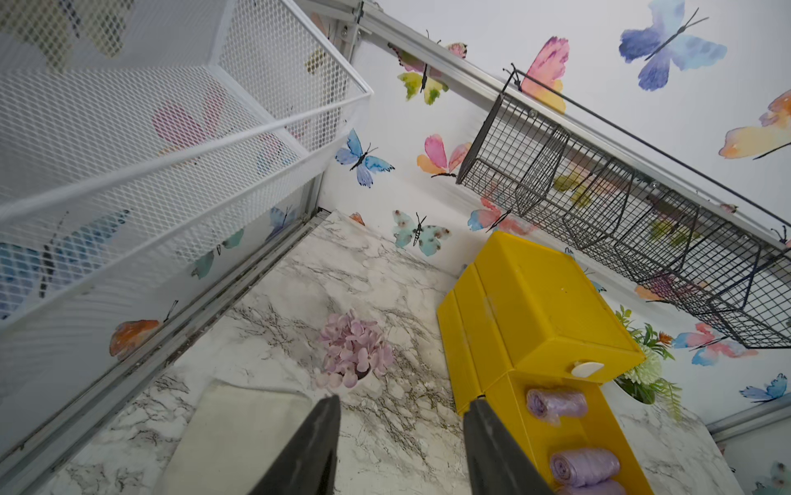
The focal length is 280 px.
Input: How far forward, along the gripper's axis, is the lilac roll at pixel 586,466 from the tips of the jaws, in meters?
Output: 0.141 m
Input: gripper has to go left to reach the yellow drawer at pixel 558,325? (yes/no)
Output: no
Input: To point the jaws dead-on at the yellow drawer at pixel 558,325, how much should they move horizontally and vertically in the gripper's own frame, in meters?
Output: 0.199 m to the right, then 0.144 m down
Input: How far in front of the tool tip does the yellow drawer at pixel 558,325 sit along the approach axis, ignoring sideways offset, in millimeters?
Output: 207 mm
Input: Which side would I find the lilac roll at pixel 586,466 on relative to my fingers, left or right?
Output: right
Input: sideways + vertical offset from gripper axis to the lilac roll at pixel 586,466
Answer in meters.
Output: 0.244 m to the right, then 0.309 m down
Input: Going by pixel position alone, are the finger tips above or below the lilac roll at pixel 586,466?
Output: above
